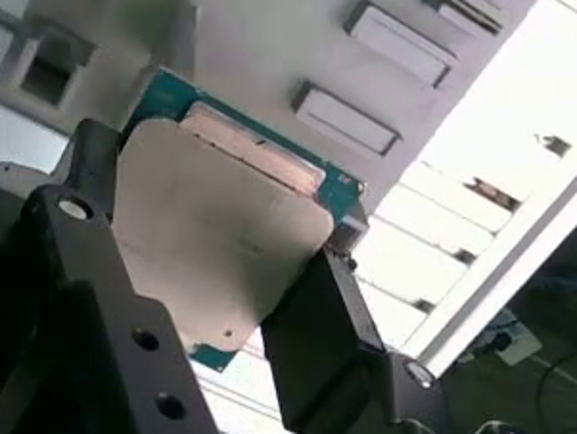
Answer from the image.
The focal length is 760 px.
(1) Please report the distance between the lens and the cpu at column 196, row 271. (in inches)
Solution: 6 in
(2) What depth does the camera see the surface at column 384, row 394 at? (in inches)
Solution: 5 in
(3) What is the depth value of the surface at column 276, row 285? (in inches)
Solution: 6 in
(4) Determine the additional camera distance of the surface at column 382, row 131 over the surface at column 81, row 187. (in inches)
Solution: 12 in
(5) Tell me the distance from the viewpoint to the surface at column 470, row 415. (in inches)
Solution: 64 in
